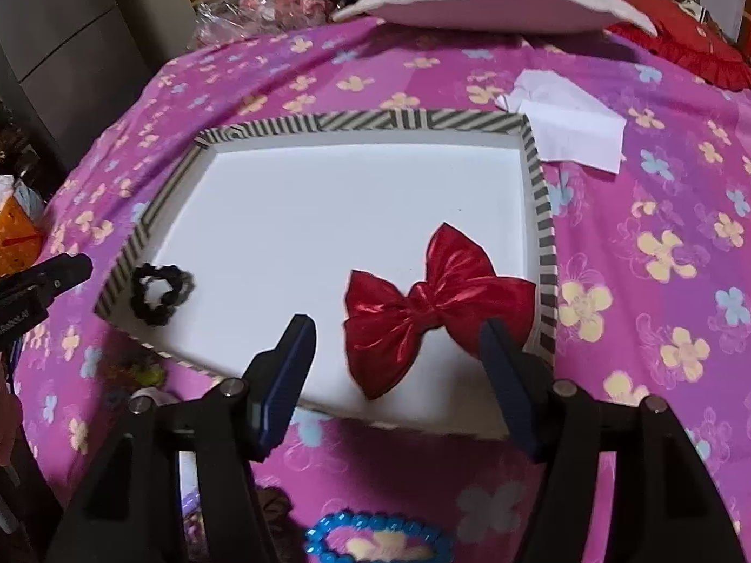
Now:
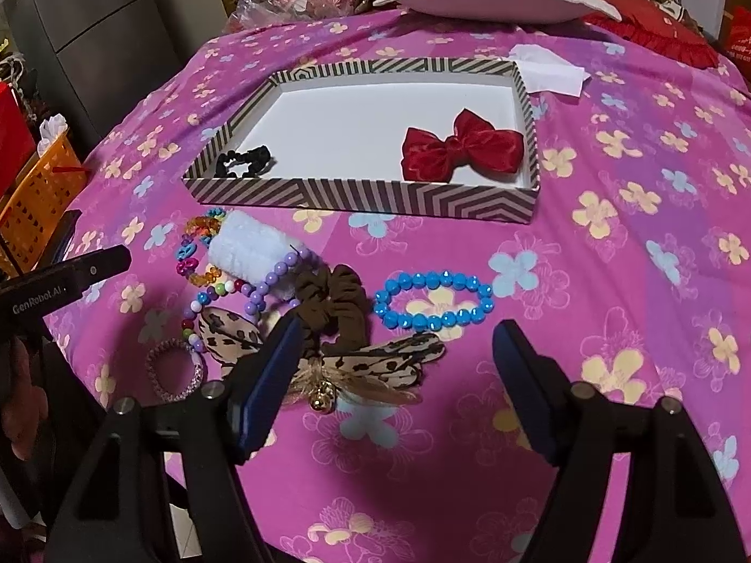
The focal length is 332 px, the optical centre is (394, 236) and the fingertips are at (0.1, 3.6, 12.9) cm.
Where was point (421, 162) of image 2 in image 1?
[371, 334]
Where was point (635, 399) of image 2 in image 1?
out of view
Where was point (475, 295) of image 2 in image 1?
[431, 546]
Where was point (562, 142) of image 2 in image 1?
[592, 274]
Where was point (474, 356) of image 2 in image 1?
out of view
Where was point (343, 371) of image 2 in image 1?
out of view
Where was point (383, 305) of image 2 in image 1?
[317, 545]
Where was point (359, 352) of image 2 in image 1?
out of view
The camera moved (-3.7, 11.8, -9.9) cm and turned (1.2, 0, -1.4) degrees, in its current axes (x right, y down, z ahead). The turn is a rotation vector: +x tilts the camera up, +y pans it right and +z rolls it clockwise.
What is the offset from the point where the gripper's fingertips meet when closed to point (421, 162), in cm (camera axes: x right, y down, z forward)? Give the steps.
Match in image 1: (371, 334)
Lens distortion: small
With the camera's turn undone = (371, 334) rotated by (-1.2, 0, 1.4) degrees = (368, 341)
Parallax in y = 341 − 162 = 179 px
Pixels from centre = 341 − 236 = 105 px
Depth = (focal length × move down − pixels from centre × move ahead) / parallax = (332 × 11.8 − 105 × (-9.9)) / 179 = (3917.6 − (-1039.5)) / 179 = 4957.1 / 179 = 27.7 cm
Right of the camera ≈ 2.4 cm
Down from the camera ≈ -6.3 cm
Offset = (right, down, depth) − fingertips = (2.4, -6.3, 27.7) − (0.1, 3.6, 12.9) = (2.3, -9.9, 14.8) cm
Would closing now pinch that exact spot? no
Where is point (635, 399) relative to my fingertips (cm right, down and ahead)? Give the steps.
Match in image 1: out of view, so can't triangulate
Depth by eye ≈ 14.0 cm
Right of the camera ≈ 14.3 cm
Down from the camera ≈ 9.7 cm
Offset = (right, down, depth) − fingertips = (14.3, 9.7, 14.0) − (0.1, 3.6, 12.9) = (14.2, 6.1, 1.1) cm
Would closing now pinch that exact spot? no
